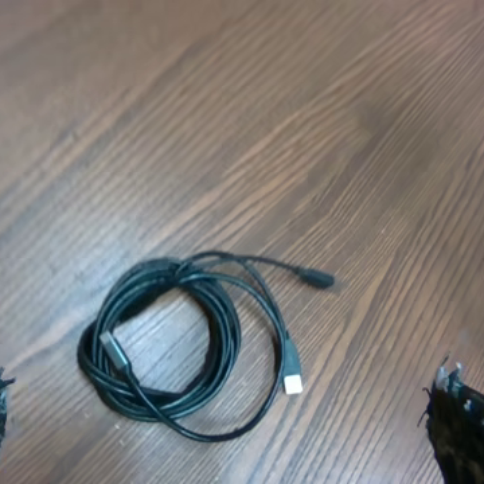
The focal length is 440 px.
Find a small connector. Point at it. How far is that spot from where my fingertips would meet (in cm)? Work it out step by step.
Where the fingertips would meet: at (218, 397), depth ≈ 9.5 cm
Small connector: at (292, 370), depth ≈ 34.3 cm
Forward = object depth − fingertip depth = 34.3 − 9.5 = 24.8 cm
Right of the fingertips ≈ 5.5 cm
Down from the fingertips ≈ 6.6 cm
Total distance = √(forward² + right² + down²) = √(24.8² + 5.5² + 6.6²) = 26.2 cm
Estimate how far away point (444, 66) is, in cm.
51.0
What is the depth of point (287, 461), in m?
0.326
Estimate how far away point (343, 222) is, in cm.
40.6
